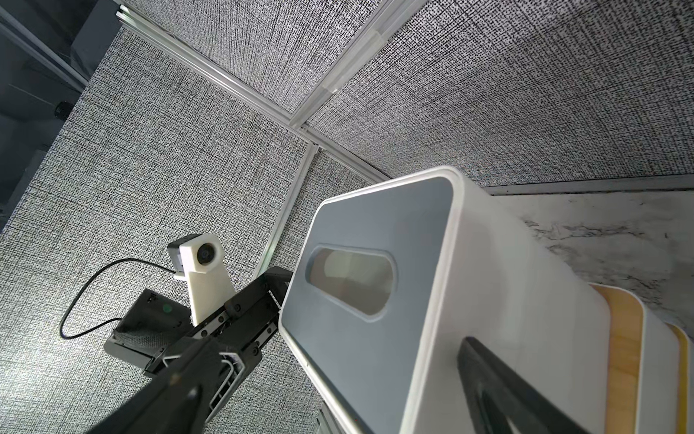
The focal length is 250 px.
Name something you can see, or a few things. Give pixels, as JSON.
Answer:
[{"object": "top box", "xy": [378, 305]}]

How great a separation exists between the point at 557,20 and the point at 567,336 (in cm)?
30.6

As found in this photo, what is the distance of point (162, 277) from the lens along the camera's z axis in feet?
2.21

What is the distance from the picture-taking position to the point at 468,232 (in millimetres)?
107

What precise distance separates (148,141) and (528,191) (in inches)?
37.63

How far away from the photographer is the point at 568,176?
1.614 feet

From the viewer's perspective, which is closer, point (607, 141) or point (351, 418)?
point (351, 418)

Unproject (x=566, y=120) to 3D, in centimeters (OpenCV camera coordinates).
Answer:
(33.2, -13.6, 38.5)

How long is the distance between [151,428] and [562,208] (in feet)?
2.12

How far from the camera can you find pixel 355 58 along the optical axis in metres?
0.44

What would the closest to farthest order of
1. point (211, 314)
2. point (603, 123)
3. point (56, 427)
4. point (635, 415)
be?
point (635, 415), point (211, 314), point (603, 123), point (56, 427)

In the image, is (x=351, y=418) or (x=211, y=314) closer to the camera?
(x=351, y=418)

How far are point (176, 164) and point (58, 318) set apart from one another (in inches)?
17.36

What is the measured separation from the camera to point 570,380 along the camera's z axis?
0.485 feet

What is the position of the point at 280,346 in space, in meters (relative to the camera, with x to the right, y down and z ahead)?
(-0.221, 0.393, 0.815)

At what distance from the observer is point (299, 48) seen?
499 millimetres

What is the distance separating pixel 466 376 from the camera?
9.5 centimetres

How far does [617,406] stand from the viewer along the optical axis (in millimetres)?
170
